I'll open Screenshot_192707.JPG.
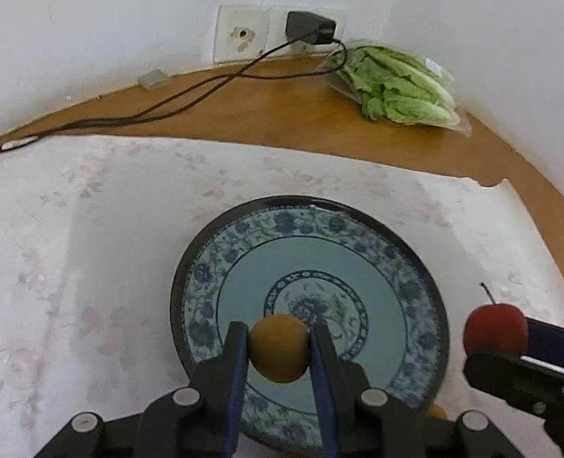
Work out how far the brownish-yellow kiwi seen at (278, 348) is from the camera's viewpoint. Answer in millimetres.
Its depth is about 109 millimetres.
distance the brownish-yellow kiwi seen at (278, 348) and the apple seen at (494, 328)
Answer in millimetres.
Approximately 89 millimetres.
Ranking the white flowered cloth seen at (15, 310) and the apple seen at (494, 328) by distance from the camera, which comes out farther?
I'd go with the white flowered cloth.
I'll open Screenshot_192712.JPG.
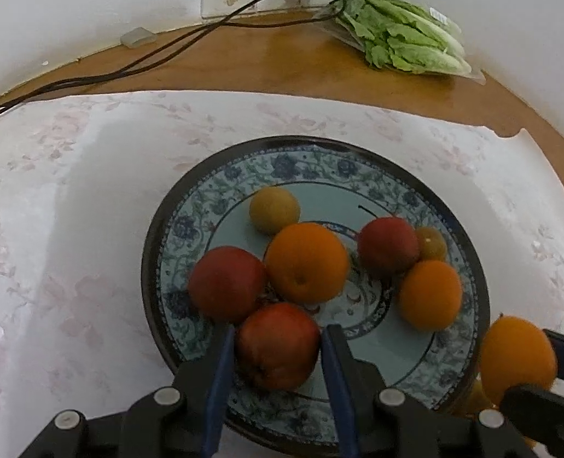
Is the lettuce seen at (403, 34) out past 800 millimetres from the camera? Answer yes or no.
no
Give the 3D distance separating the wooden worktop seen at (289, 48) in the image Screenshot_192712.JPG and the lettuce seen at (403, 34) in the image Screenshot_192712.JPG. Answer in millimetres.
roughly 148 millimetres
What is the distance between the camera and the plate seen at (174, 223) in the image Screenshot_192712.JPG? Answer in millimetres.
Somewhere near 157 millimetres.
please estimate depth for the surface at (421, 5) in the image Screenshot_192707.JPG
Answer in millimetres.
Approximately 540 millimetres.
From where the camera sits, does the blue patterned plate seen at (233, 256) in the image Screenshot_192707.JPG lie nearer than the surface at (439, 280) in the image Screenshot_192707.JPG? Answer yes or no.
yes
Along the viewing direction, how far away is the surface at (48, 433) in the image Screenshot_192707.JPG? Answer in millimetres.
Its depth is about 121 millimetres.
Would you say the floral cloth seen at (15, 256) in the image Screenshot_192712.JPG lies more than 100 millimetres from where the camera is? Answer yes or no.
yes
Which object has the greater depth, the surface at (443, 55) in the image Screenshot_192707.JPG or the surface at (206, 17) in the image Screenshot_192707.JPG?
That's the surface at (443, 55) in the image Screenshot_192707.JPG.
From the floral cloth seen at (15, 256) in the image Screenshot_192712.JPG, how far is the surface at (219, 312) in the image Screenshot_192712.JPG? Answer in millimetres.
Around 124 millimetres, point to point.
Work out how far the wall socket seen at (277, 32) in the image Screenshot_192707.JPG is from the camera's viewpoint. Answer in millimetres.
Roughly 455 millimetres.
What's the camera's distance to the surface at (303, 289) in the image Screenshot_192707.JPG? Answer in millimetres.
Approximately 214 millimetres.
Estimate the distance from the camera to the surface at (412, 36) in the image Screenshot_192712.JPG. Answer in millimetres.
It's 357 millimetres away.
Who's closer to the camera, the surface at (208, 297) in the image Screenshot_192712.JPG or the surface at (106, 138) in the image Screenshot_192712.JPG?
The surface at (208, 297) in the image Screenshot_192712.JPG is in front.
